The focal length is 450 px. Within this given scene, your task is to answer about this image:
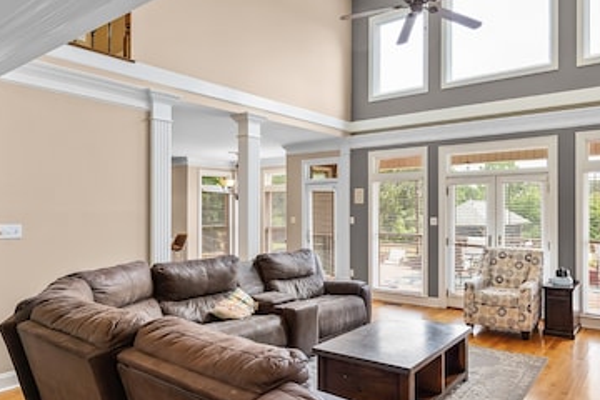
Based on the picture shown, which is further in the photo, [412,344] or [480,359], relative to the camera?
[480,359]

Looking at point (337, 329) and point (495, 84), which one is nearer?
point (337, 329)

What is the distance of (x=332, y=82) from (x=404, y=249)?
9.17ft

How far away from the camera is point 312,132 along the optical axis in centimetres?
682

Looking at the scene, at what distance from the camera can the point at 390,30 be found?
23.2ft

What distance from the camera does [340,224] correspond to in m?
7.36

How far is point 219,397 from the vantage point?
129 centimetres

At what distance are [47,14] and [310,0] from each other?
468 centimetres

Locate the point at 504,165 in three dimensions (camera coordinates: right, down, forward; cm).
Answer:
(274, -45, 565)

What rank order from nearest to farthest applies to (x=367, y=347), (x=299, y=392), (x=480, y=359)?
1. (x=299, y=392)
2. (x=367, y=347)
3. (x=480, y=359)

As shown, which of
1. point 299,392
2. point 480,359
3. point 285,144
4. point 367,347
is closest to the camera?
point 299,392

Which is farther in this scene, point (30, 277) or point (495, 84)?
point (495, 84)

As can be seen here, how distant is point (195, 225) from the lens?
1072cm

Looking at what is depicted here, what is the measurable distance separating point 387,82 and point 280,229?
5130mm

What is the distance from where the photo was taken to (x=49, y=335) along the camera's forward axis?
1984 millimetres

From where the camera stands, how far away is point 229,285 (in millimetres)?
4398

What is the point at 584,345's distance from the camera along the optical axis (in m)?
4.20

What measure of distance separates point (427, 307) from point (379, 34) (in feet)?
14.2

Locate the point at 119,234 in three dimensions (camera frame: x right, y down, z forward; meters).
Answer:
(-1.66, 0.33, 4.54)

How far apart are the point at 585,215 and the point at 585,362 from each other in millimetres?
1918

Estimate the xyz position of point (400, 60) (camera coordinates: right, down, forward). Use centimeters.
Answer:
(162, -216, 690)

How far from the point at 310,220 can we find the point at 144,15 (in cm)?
424

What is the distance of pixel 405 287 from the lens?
6.59 m
